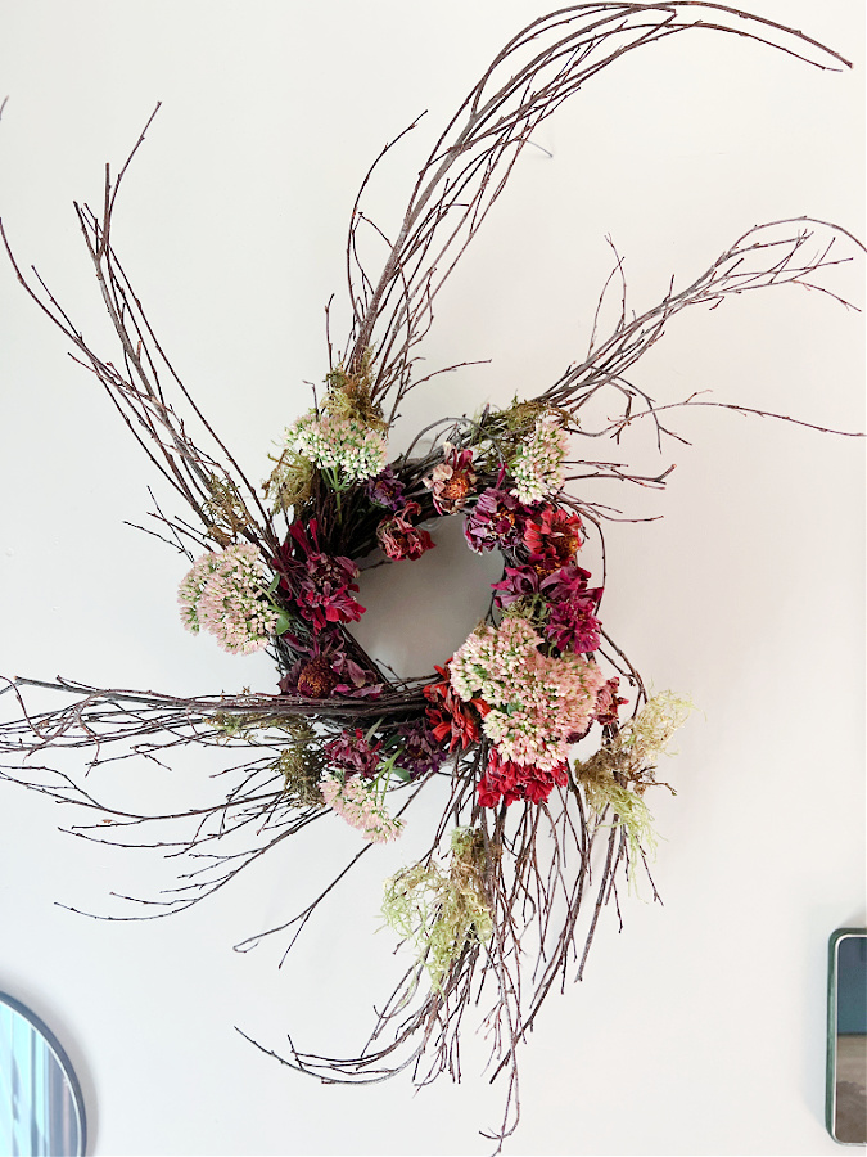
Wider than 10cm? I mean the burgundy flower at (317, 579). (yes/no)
No.
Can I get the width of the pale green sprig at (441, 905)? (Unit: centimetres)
8.6cm.
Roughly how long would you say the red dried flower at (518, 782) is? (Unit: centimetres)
6.5cm.
